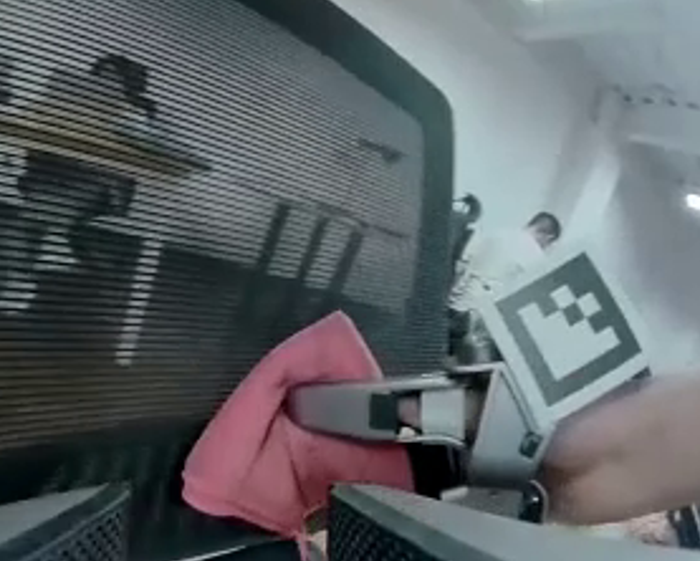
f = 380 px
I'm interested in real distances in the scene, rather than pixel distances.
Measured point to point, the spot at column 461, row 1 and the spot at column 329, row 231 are 3.281 m apart.
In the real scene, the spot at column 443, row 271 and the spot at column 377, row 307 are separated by 0.085 m, point to point.
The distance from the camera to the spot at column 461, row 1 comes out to 2.665 m.
